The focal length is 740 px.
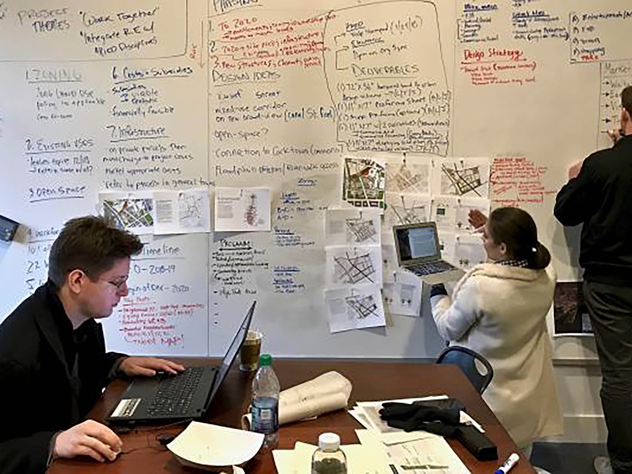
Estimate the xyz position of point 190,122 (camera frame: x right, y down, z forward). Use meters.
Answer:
(-0.56, -0.51, 3.29)

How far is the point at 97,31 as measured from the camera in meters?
3.25

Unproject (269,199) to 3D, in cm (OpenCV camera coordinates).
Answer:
(-21, -17, 331)

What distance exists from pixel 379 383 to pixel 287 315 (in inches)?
48.9

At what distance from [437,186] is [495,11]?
80 centimetres

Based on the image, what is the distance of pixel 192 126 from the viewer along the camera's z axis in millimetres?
3292

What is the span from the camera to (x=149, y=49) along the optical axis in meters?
3.26

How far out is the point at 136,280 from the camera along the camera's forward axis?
11.1 ft

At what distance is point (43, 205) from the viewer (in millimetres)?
3343

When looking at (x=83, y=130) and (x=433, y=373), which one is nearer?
(x=433, y=373)

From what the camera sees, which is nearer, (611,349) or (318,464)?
(318,464)

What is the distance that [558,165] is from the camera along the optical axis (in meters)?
3.31

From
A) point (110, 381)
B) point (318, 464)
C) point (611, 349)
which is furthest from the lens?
point (611, 349)

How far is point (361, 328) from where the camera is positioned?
338 cm

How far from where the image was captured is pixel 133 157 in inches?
130

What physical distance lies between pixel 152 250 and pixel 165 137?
20.3 inches

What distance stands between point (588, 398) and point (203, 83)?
91.2 inches

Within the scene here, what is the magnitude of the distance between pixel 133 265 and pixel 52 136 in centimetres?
68

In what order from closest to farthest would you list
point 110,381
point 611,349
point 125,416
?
point 125,416
point 110,381
point 611,349

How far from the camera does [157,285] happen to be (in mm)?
3373

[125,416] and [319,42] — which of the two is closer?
[125,416]

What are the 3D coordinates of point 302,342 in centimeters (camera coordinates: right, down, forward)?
(-6, 48, 340)

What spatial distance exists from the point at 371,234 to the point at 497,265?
0.72 m
